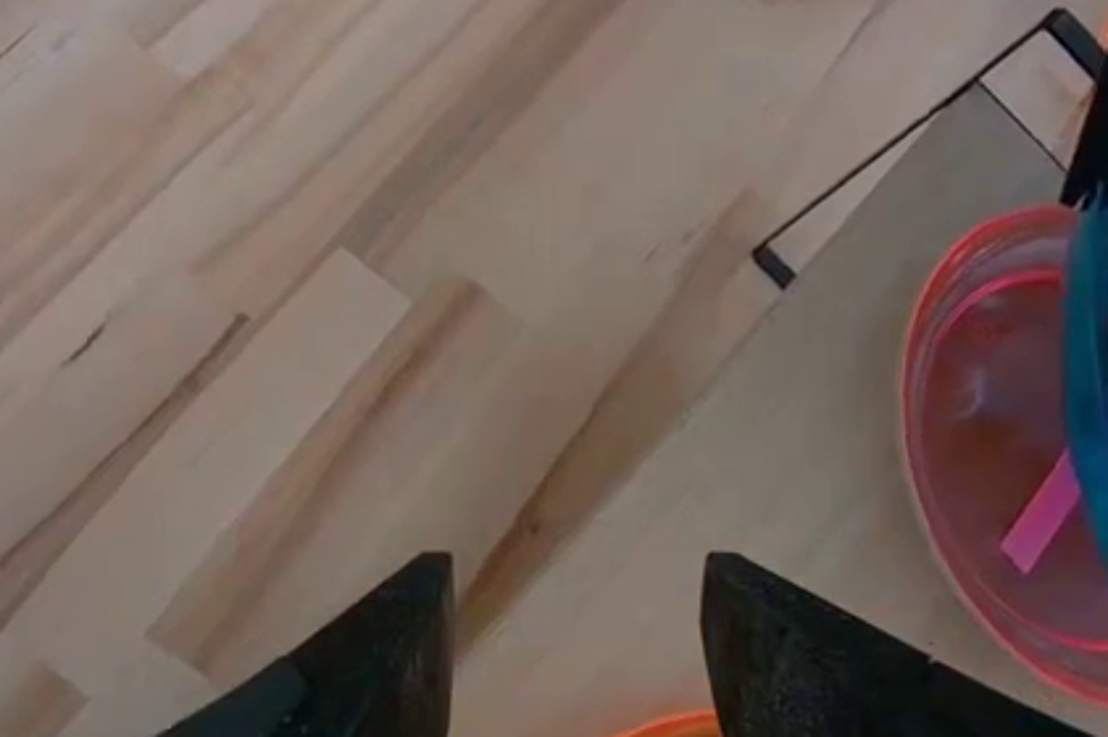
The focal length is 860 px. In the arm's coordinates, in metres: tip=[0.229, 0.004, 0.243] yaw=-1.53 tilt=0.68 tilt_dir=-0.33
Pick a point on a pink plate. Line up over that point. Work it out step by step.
Pink plate: at (1009, 472)
Spot straight below the gripper: (368, 670)
Gap right in the image ≈ 0.176 m
Gap up in the image ≈ 0.054 m
Image right, in the arm's axes = (cos(yaw), sin(yaw)) = (cos(-1.53), sin(-1.53)) = (0.041, -0.999)
Image up, in the arm's axes = (-sin(yaw), cos(yaw)) = (0.999, 0.041)
Move = gap right × image right + gap up × image up = 0.176 × (0.041, -0.999) + 0.054 × (0.999, 0.041) = (0.061, -0.174) m
Goal = tip + move = (0.229, 0.004) + (0.061, -0.174) = (0.290, -0.170) m
Length of the move = √(0.061² + (-0.174)²) = 0.184 m
Lined up to begin with (within 0.02 m)? 0.184 ≥ 0.02, so no
